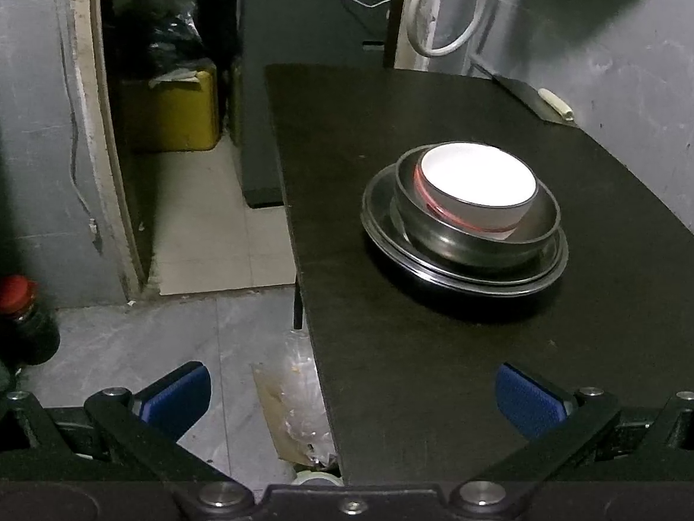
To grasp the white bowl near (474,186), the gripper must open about 8.7 cm.
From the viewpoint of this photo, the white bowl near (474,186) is 30.1 cm away.
